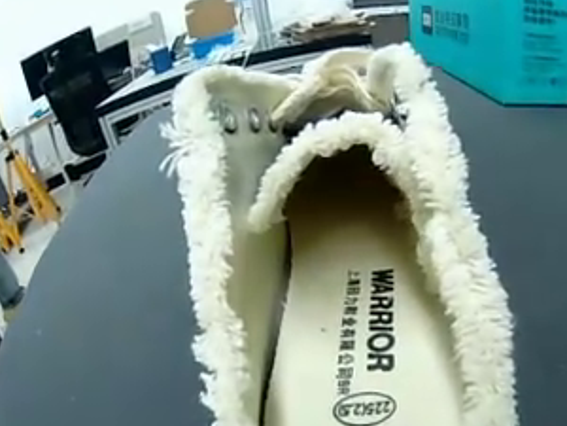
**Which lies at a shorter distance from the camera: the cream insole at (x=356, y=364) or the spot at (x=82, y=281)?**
the cream insole at (x=356, y=364)

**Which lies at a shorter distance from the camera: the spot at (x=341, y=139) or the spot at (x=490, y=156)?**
the spot at (x=341, y=139)

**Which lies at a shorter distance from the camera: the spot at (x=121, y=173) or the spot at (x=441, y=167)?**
the spot at (x=441, y=167)

